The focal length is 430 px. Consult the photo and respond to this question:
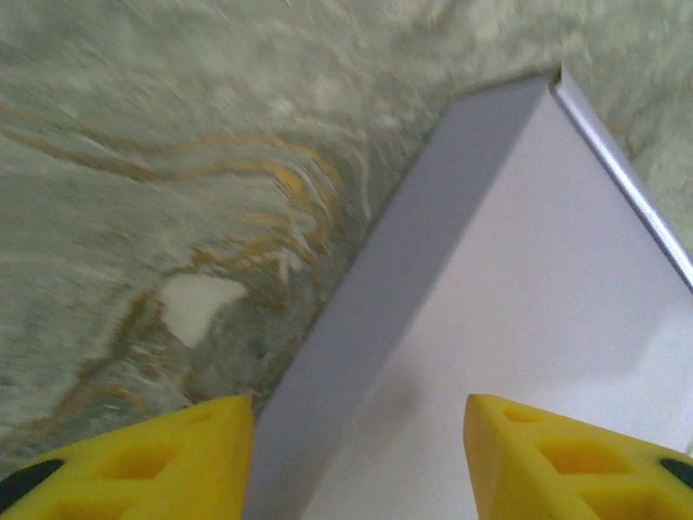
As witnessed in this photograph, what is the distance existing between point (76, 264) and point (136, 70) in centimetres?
4.7

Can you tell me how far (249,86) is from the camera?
0.361ft

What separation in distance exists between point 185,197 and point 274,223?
0.024m

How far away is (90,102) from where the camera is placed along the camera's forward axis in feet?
0.311

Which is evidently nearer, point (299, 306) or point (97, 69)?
point (97, 69)

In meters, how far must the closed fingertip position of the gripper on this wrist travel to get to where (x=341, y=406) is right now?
0.009

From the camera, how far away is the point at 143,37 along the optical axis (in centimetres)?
9.7

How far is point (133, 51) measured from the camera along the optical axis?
0.097 metres

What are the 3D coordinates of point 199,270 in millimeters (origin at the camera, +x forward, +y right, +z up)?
(112, -40, -3)

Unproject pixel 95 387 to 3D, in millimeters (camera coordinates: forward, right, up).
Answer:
(105, -64, -32)

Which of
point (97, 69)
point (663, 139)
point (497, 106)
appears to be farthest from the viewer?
point (663, 139)

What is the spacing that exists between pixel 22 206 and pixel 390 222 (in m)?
0.091

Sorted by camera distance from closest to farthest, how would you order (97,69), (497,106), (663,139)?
(97,69), (497,106), (663,139)

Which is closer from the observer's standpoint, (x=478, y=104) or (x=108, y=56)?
(x=108, y=56)

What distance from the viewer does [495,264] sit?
106 mm

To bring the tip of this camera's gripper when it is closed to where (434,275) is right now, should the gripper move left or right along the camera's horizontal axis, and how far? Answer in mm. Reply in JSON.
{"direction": "right", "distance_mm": 18}

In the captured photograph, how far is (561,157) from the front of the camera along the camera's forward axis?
110 mm

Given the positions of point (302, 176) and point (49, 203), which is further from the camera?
point (302, 176)

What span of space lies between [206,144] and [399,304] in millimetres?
63

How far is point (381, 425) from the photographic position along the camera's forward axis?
0.100 meters

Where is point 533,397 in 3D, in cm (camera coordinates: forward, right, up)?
(12.0, 5.2, -3.9)

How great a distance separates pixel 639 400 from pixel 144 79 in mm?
184

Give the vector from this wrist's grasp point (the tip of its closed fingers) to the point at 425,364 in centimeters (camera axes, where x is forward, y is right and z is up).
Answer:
(0.8, 1.6, 1.0)

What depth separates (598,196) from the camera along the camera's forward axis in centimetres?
11.9

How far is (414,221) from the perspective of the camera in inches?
4.68

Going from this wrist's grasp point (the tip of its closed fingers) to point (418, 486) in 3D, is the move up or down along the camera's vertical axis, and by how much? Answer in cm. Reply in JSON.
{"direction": "down", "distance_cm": 2.3}

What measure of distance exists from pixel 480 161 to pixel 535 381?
6.4cm
